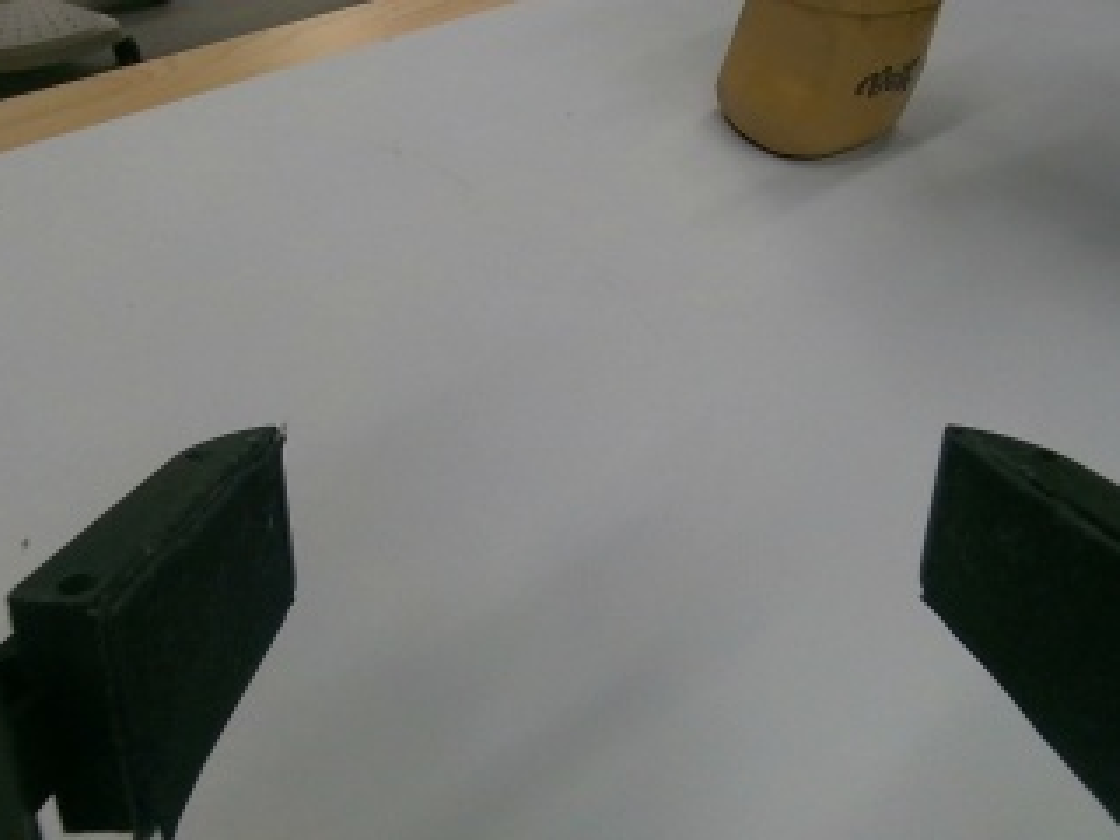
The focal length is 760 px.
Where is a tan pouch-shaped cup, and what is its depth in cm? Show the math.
Pixel: (824, 61)
Edges: (719, 78), (915, 78)
Size in pixels = 915 - 719 = 196 px
True size ≈ 7.9 cm
Distance = focal length × true size / size in pixels = 760 × 7.9 / 196 = 30.6 cm
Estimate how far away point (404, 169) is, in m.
0.321
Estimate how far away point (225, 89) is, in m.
0.365
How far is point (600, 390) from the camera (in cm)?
24.1
